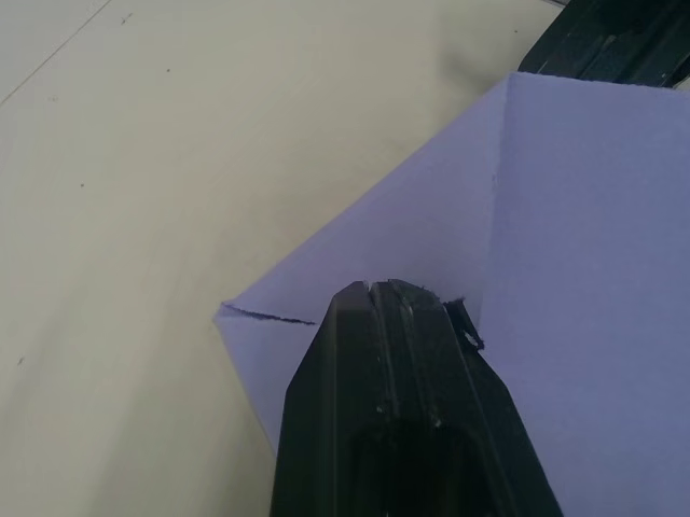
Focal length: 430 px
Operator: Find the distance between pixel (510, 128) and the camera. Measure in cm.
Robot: I'd say 9.0 cm.
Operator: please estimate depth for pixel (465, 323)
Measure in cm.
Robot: Depth: 7.6 cm.
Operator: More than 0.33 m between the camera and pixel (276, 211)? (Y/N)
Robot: N
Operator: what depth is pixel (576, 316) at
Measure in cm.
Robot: It's 8.7 cm away.
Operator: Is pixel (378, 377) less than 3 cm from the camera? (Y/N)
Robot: N
